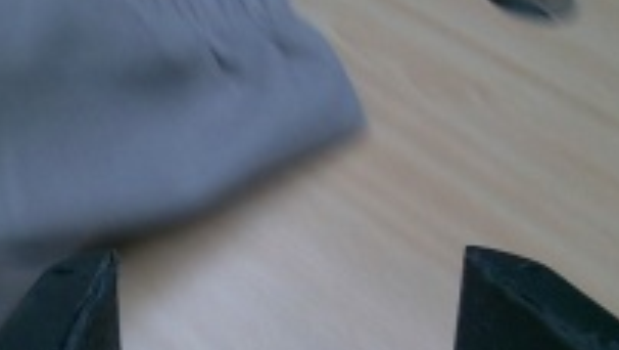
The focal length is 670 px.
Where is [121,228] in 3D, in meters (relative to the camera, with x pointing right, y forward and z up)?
(-0.065, 0.223, -0.018)

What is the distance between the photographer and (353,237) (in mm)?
240

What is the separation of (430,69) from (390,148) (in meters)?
0.056

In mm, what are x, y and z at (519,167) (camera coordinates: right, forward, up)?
(82, 278, 2)

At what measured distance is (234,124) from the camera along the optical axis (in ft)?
0.858

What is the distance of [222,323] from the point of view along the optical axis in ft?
0.679

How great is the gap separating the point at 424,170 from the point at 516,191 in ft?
0.118

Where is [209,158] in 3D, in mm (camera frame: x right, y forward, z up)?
(-37, 248, 6)

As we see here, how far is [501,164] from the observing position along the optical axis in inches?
10.90

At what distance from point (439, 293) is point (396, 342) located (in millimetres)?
26

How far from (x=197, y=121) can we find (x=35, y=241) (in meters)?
0.081

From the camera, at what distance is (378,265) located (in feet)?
0.765

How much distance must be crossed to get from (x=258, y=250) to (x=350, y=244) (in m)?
0.033

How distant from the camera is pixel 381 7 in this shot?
33.5 centimetres

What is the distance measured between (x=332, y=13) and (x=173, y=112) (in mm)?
102

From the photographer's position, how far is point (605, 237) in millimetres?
259

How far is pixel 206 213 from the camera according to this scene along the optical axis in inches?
9.23

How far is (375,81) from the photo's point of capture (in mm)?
298
